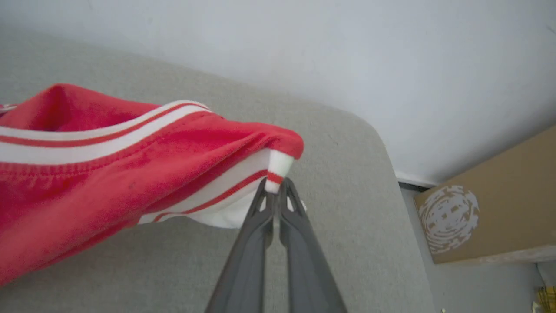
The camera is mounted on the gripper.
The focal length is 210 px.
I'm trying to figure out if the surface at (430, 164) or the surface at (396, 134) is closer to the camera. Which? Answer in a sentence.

Comparing the surface at (430, 164) with the surface at (396, 134), the nearer to the camera is the surface at (396, 134).

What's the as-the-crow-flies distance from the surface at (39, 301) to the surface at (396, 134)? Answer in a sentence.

The segment joining the surface at (39, 301) and the surface at (396, 134) has a length of 0.694 meters.

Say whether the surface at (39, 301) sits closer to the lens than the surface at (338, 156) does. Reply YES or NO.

YES

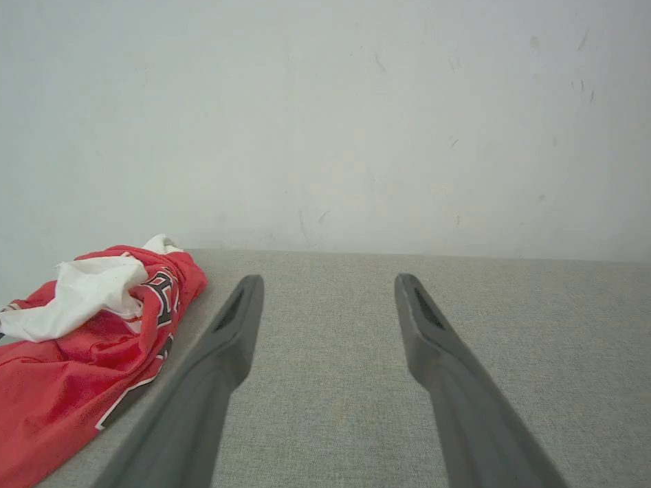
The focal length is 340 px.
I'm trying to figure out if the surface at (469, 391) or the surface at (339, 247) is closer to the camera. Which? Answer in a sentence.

Comparing the surface at (469, 391) with the surface at (339, 247), the nearer to the camera is the surface at (469, 391).

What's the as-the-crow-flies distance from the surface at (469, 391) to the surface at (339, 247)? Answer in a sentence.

The segment joining the surface at (469, 391) and the surface at (339, 247) has a length of 0.552 meters.

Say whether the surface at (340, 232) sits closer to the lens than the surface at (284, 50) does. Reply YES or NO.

NO

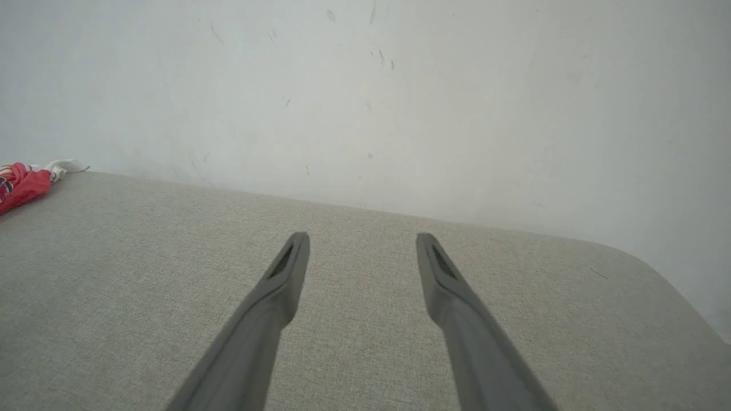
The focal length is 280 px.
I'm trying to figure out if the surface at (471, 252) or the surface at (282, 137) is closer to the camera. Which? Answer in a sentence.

Comparing the surface at (471, 252) with the surface at (282, 137), the nearer to the camera is the surface at (471, 252).

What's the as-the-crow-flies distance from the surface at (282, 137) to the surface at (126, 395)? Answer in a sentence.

The segment joining the surface at (282, 137) and the surface at (126, 395) has a length of 0.438 meters.

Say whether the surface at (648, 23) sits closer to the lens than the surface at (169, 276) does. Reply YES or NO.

NO

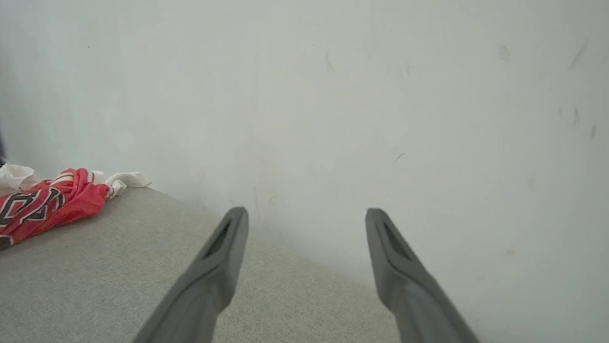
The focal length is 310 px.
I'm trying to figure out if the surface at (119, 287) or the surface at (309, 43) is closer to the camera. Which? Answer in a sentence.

Comparing the surface at (119, 287) with the surface at (309, 43), the nearer to the camera is the surface at (119, 287).

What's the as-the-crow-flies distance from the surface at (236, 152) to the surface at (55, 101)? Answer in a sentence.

The segment joining the surface at (236, 152) and the surface at (55, 101) has a length of 0.731 meters.

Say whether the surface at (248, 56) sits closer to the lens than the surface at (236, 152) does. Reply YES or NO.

YES

